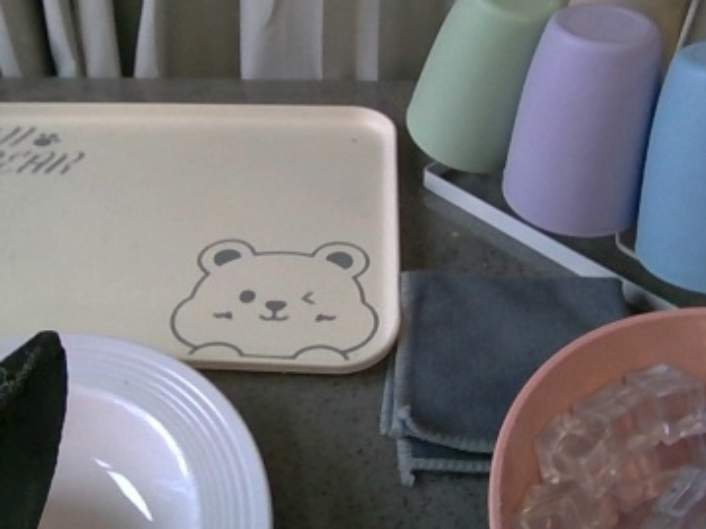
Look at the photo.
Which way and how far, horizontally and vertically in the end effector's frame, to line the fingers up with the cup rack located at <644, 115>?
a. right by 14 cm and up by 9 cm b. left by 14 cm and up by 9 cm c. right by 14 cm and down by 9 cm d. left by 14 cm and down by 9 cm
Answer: c.
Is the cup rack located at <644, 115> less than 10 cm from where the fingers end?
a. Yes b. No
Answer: b.
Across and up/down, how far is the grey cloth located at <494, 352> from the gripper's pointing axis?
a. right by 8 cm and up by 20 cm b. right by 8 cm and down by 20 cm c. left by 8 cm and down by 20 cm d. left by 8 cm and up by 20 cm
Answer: b.
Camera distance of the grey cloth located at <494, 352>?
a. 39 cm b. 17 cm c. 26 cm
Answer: a.
